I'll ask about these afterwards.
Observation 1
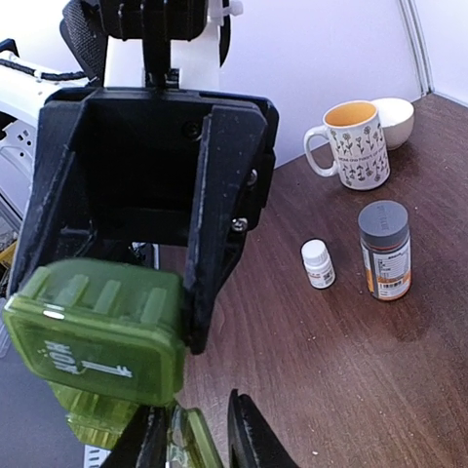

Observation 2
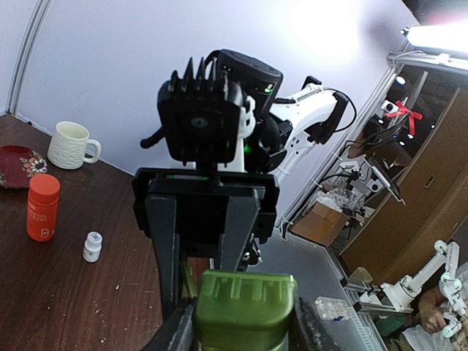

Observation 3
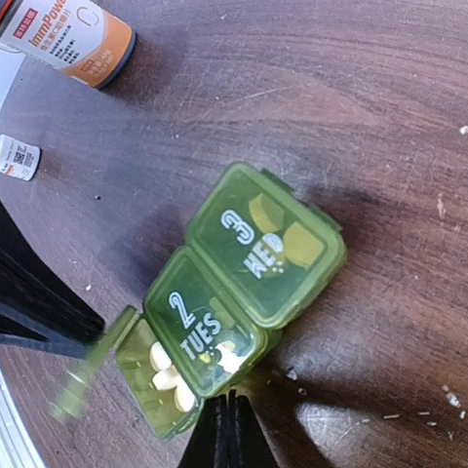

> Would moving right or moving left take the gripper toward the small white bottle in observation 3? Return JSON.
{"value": "left"}
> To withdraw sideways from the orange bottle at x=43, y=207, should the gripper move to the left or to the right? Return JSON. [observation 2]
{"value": "right"}
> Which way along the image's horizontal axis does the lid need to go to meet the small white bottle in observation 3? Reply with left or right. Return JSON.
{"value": "left"}
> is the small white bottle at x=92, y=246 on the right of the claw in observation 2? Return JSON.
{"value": false}
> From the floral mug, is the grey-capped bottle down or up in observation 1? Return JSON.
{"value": "down"}
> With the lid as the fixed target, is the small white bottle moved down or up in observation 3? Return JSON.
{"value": "down"}
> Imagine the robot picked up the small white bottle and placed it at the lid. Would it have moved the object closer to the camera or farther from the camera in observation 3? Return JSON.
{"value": "closer"}
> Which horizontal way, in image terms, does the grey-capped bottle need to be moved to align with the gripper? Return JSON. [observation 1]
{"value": "left"}
